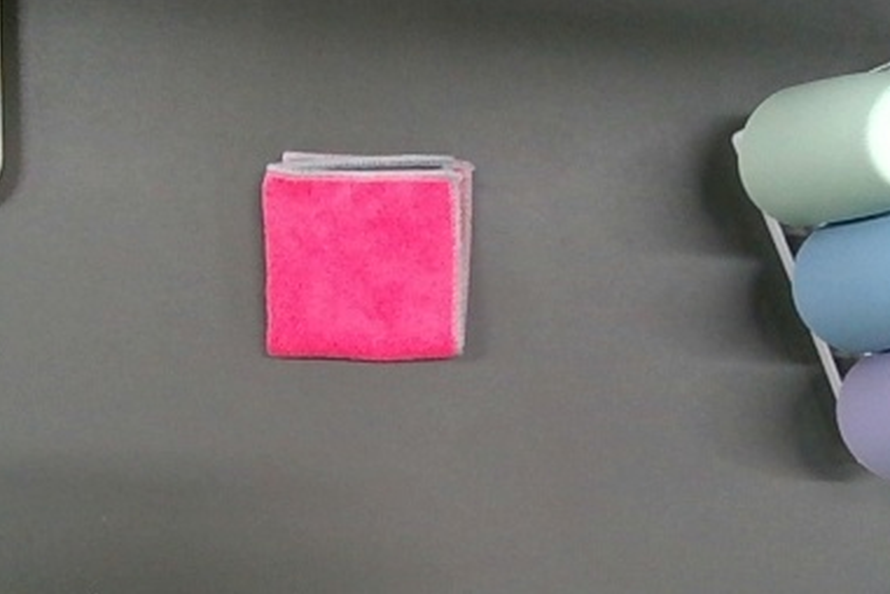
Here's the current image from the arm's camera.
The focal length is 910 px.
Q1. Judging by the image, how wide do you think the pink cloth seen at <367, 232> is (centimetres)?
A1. About 12.1 centimetres across.

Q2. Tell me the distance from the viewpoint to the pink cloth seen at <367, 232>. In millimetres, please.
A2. Depth: 541 millimetres.

